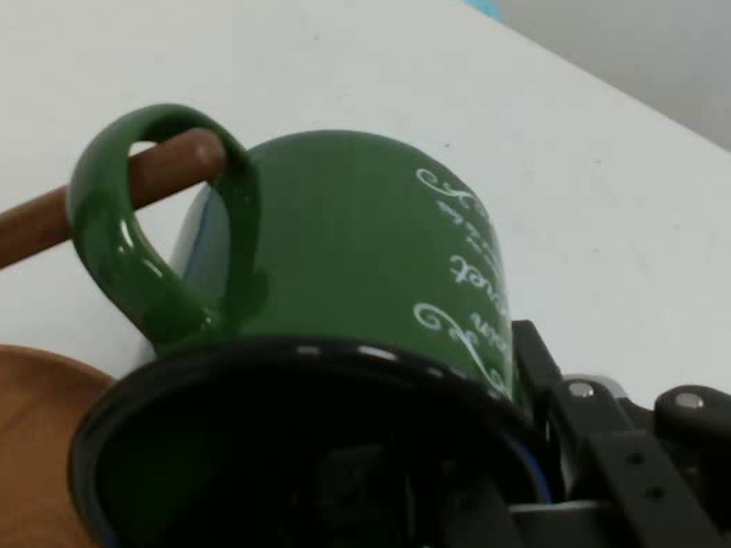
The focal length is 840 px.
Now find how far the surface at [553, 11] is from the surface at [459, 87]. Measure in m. 0.316
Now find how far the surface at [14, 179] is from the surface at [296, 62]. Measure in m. 0.172
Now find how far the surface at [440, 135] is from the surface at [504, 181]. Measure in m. 0.044
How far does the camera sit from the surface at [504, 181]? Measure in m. 0.424
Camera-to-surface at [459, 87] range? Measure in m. 0.479
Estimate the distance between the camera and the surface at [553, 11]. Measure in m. 0.748
